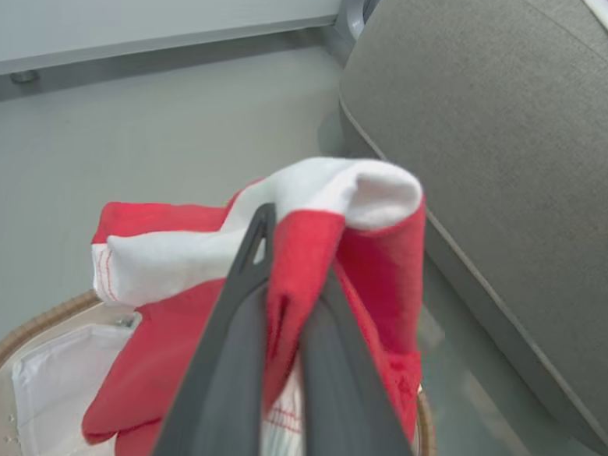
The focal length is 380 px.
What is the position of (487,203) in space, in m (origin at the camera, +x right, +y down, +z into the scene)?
(0.177, -0.024, 0.377)

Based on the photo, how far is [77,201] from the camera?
45.5cm

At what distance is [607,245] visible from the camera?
1.012ft

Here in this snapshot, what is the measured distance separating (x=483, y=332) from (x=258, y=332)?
0.526 meters

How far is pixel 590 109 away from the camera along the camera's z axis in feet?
0.970

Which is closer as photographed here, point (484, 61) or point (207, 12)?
point (484, 61)

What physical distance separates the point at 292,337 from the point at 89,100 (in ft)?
1.975

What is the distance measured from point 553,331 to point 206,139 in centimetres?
47.9

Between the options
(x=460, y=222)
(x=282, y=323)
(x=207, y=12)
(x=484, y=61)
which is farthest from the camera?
(x=207, y=12)

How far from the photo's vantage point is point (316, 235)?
0.078m

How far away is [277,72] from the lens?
676mm

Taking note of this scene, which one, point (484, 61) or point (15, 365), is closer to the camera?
point (15, 365)

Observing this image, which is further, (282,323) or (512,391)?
(512,391)

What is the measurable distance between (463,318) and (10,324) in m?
0.537

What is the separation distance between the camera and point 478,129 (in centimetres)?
35.7

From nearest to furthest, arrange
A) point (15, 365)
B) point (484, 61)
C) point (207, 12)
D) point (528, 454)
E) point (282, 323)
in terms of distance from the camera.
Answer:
point (282, 323) → point (15, 365) → point (484, 61) → point (528, 454) → point (207, 12)

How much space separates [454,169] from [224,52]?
1.591 feet

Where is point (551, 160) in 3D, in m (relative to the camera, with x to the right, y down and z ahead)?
(0.202, -0.056, 0.319)

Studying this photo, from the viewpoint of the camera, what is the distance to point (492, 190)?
0.368 meters

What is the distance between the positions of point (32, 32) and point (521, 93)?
55.2cm

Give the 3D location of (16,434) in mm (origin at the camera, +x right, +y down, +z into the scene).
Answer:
(-202, 147, 256)

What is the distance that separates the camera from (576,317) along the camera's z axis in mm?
347

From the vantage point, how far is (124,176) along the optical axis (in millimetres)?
490
